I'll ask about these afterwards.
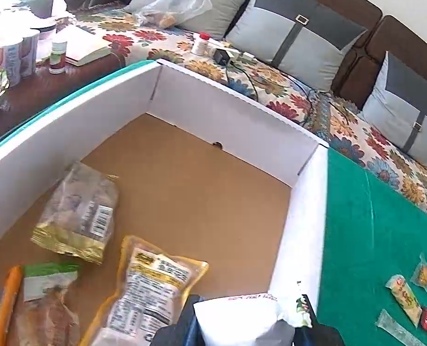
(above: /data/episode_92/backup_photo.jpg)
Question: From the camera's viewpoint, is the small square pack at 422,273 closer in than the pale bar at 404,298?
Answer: nope

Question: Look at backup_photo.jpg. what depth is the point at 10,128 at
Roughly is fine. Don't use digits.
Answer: five hundred four millimetres

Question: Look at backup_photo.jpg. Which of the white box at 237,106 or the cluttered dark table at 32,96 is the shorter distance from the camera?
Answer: the white box

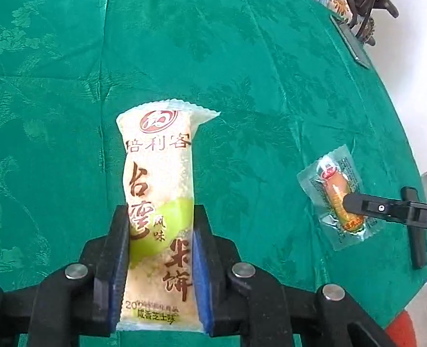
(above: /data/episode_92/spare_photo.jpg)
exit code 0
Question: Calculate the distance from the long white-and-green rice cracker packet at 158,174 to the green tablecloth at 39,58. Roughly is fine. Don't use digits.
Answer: one hundred ninety-nine millimetres

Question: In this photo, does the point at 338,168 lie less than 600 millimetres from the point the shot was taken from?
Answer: yep

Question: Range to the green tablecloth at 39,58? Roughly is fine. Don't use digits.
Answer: two hundred eighteen millimetres

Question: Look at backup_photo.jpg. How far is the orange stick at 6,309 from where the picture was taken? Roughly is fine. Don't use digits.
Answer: one hundred eighty-six millimetres

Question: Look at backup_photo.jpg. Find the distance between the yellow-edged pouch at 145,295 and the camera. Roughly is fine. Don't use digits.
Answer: two hundred thirty-seven millimetres

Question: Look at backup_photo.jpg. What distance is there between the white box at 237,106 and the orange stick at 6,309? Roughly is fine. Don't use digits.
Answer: four hundred eight millimetres

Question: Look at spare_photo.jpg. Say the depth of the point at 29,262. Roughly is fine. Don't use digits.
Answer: one hundred sixty-seven millimetres

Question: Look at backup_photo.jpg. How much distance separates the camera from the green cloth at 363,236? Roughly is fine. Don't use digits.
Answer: four hundred sixty-nine millimetres

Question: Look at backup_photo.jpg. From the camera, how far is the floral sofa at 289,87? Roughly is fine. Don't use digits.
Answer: one thousand one hundred fifty-eight millimetres

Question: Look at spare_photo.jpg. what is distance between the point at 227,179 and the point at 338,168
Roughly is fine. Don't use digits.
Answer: one hundred thirteen millimetres

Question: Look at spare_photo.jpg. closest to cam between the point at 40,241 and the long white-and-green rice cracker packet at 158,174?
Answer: the long white-and-green rice cracker packet at 158,174

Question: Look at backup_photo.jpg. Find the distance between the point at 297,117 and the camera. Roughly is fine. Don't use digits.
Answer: nine hundred forty-nine millimetres

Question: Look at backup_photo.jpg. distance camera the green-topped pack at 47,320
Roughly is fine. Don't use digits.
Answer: one hundred ninety-six millimetres

